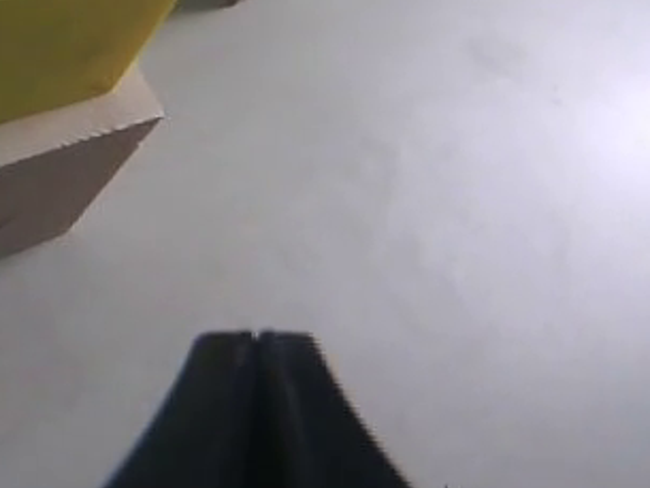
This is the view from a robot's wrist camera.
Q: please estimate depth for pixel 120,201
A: 0.361 meters.
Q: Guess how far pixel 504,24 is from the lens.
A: 0.522 meters.
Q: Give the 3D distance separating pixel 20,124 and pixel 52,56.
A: 0.031 meters.
